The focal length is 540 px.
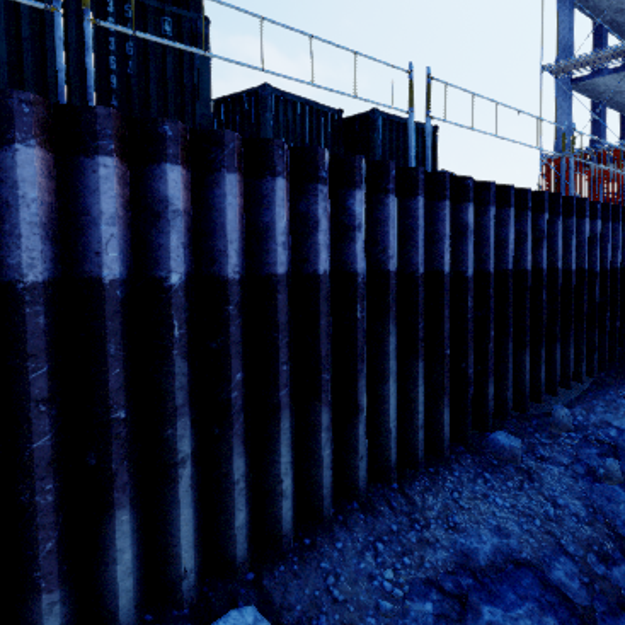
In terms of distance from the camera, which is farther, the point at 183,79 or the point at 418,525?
the point at 183,79

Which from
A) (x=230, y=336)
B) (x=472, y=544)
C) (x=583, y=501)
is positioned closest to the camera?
(x=230, y=336)

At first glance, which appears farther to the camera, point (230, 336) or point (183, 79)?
point (183, 79)

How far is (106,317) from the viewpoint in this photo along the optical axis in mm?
4261

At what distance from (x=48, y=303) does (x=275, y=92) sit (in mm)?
8973

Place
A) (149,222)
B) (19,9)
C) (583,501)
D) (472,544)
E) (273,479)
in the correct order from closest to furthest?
(149,222), (273,479), (472,544), (583,501), (19,9)

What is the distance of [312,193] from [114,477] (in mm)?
3006

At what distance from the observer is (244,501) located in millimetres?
5073

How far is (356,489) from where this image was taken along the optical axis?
5.95 meters

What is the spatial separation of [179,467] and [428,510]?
291 centimetres

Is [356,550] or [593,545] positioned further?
[593,545]

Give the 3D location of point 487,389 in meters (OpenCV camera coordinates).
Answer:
(2.50, 1.08, 7.41)

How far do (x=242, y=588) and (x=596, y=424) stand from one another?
17.9 ft

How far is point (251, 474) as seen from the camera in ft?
17.3

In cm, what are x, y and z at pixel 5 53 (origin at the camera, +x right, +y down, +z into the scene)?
(-361, -312, 711)

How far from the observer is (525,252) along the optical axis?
7856mm

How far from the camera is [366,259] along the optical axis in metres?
6.03

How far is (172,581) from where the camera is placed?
188 inches

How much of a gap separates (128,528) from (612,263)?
9.53 metres

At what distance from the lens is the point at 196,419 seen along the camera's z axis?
4.87m

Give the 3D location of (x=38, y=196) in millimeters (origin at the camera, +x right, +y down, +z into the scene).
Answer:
(-1805, -782, 3962)

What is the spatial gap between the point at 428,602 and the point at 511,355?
386cm

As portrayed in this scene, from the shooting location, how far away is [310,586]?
511cm
